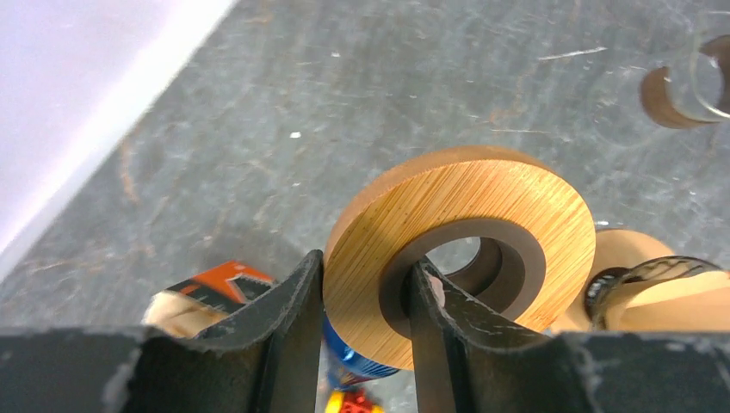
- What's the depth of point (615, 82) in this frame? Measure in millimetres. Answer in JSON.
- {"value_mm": 390}
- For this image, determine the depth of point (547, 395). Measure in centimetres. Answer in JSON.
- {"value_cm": 3.8}
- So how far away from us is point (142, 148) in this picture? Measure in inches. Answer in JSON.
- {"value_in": 16.9}
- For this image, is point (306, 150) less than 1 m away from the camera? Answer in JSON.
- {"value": true}
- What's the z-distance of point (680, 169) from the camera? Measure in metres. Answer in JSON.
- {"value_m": 0.392}
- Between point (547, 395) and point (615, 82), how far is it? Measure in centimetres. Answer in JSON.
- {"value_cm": 45.3}
